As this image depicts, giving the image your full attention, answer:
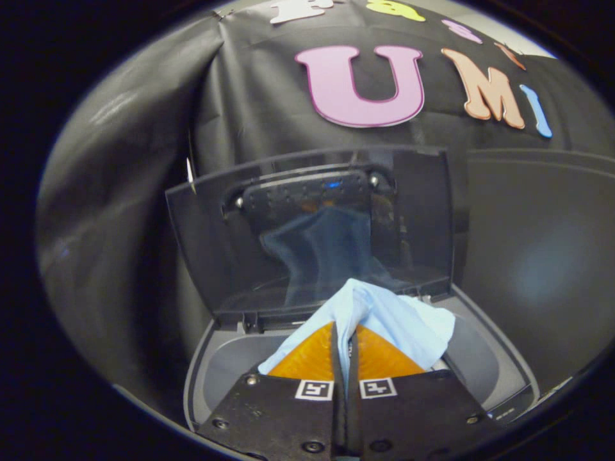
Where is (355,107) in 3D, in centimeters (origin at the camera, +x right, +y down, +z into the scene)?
(8.8, -30.9, 37.6)

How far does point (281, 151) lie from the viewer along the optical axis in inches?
16.86

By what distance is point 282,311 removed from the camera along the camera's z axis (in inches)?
10.60

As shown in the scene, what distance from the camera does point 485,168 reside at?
0.177 metres

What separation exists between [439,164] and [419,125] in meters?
0.267

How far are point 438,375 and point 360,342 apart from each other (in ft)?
0.189

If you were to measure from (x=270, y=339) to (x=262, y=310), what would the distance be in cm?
5.4

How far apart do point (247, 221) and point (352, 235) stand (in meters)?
0.120

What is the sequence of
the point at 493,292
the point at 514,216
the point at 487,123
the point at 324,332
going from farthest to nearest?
the point at 487,123 → the point at 493,292 → the point at 514,216 → the point at 324,332

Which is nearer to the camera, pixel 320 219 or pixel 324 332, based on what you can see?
pixel 324 332

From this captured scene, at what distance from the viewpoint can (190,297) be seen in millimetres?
327

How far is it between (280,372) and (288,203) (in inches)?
7.01

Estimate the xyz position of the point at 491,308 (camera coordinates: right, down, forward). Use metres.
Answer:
(0.260, 0.133, 0.197)

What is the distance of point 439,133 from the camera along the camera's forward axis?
0.373m

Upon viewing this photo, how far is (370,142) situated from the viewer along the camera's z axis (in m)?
0.406

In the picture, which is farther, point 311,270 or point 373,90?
point 373,90

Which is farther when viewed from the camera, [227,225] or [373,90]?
[373,90]

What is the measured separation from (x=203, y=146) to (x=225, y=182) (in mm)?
266

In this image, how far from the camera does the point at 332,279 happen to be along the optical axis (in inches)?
10.12

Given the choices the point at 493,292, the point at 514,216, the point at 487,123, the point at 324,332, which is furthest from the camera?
the point at 487,123

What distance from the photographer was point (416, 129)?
0.379 metres

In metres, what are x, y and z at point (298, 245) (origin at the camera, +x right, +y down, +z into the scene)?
(-0.011, 0.020, 0.241)

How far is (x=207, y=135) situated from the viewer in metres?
0.376
